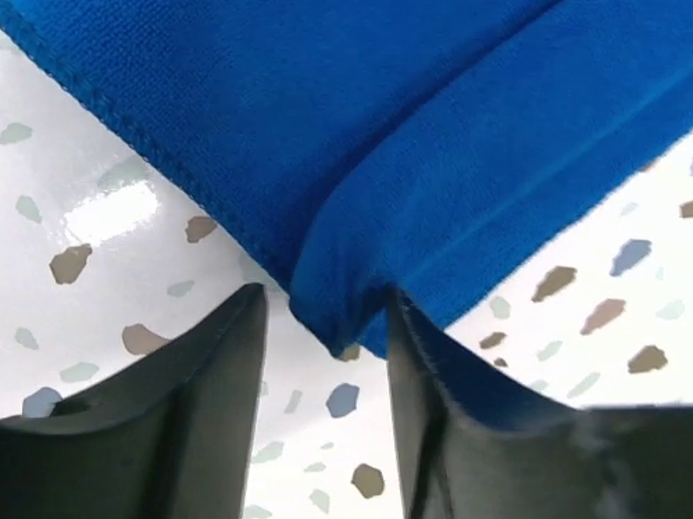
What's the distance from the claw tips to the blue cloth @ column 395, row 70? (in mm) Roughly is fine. About 63 mm.
